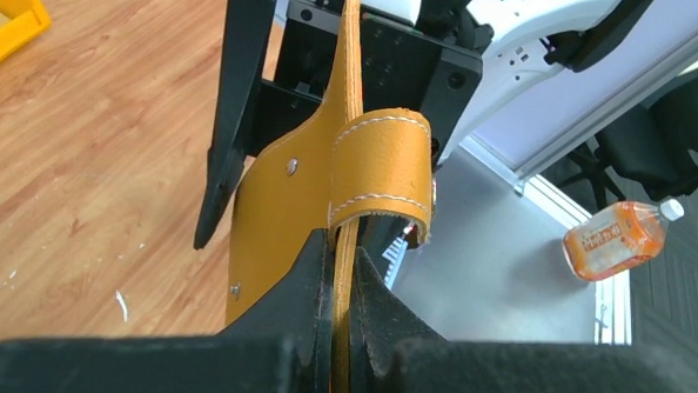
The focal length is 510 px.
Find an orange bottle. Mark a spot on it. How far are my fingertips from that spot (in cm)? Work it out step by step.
Where the fingertips would meet: at (338, 242), depth ≈ 14.9 cm
Orange bottle: at (616, 239), depth ≈ 84.7 cm
Ahead = object depth - fingertip depth = 84.7 - 14.9 = 69.8 cm
Right of the fingertips ≈ 46.4 cm
Down from the fingertips ≈ 8.2 cm
Distance = sqrt(ahead^2 + right^2 + down^2) = sqrt(69.8^2 + 46.4^2 + 8.2^2) = 84.2 cm
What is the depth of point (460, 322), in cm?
73.6
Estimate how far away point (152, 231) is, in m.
0.584
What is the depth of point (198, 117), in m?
0.704
